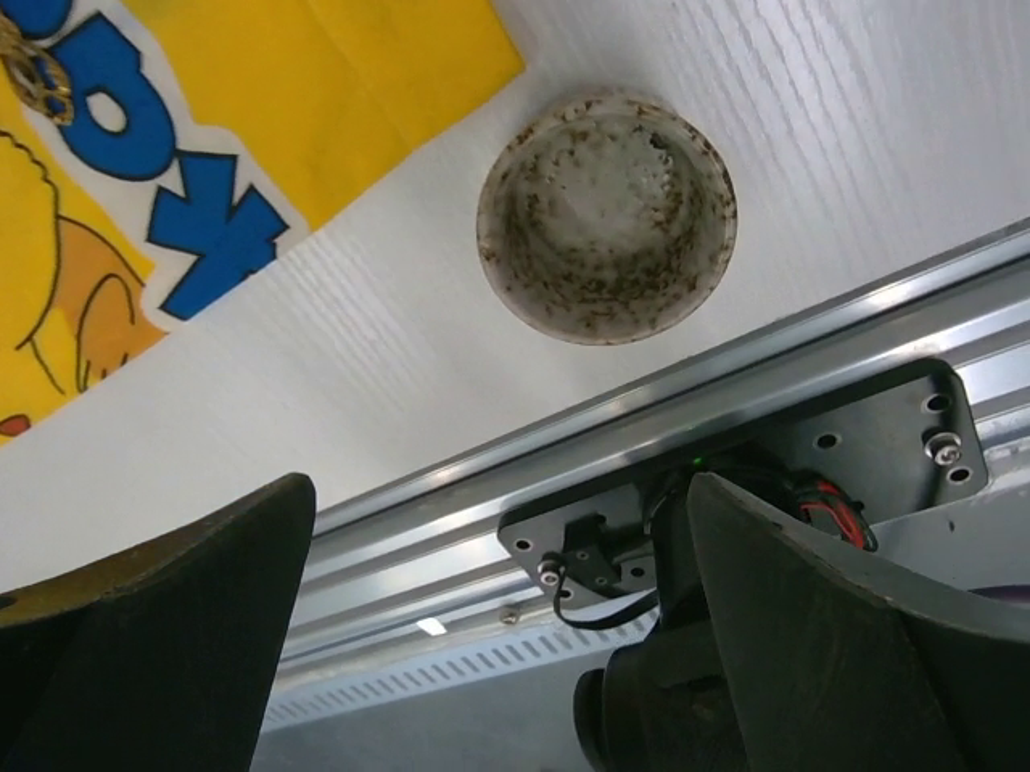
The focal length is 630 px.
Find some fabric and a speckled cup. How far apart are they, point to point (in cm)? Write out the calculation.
Fabric: at (234, 121), depth ≈ 20.3 cm
Speckled cup: at (605, 224), depth ≈ 20.9 cm
Difference in the image plane ≈ 12.6 cm
Depth difference = 20.9 − 20.3 = 0.6 cm
Distance = √(difference in the image plane² + depth difference²) = √(12.6² + 0.6²) = 12.6 cm
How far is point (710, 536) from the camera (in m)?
0.133
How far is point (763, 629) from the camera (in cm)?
10.6
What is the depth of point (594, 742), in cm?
18.8
